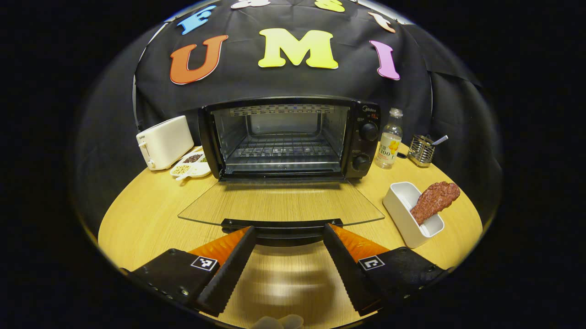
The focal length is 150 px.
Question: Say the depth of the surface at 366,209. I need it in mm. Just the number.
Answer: 230

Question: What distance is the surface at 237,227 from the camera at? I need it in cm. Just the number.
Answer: 14.8

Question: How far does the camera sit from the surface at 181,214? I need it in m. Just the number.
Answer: 0.209

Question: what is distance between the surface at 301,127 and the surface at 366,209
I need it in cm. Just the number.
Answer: 33.1

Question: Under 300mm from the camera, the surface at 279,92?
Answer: No.

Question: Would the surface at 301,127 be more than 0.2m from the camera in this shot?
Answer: Yes.

